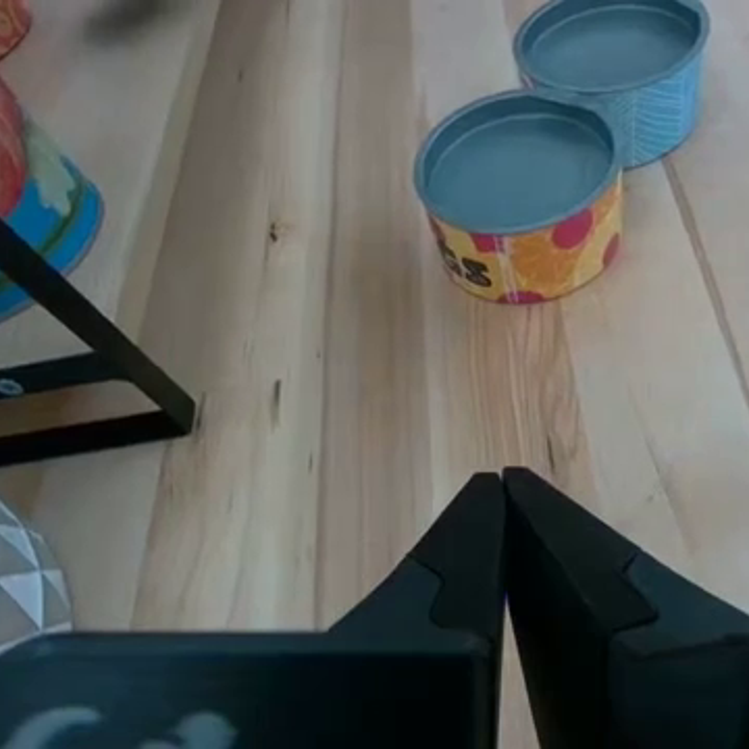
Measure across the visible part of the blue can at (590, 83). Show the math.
Physical size ≈ 5.6 cm
Opposite edges: (527, 83), (698, 83)
Size in pixels = 698 − 527 = 171 px
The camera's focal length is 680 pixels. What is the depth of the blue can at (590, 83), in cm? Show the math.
Depth = focal length × physical size ÷ size in pixels = 680 × 5.6 ÷ 171 = 22.3 cm
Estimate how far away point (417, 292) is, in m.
0.231
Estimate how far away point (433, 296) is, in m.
0.228
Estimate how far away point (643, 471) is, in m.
0.179
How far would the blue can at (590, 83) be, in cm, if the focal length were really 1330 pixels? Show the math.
Depth = focal length × physical size ÷ size in pixels = 1330 × 5.6 ÷ 171 = 43.6 cm
